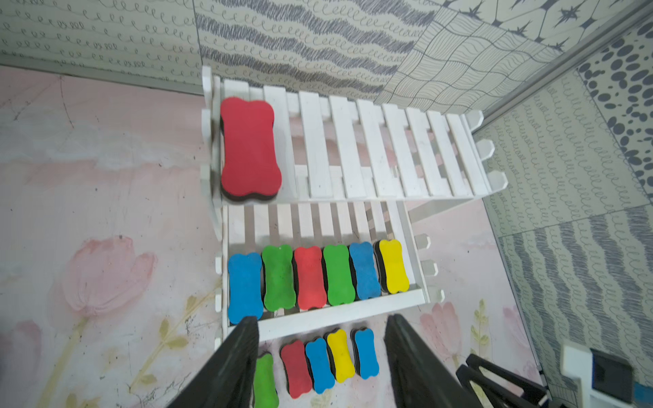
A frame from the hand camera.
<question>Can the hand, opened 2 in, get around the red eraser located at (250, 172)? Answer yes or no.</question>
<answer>Yes.</answer>
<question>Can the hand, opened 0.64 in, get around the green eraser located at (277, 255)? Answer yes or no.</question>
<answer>No.</answer>
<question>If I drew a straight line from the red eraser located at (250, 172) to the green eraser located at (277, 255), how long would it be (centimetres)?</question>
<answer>Roughly 15.7 cm.</answer>
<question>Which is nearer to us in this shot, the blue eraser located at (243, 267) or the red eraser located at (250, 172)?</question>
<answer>The red eraser.</answer>
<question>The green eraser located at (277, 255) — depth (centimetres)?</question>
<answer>Roughly 28.4 cm.</answer>
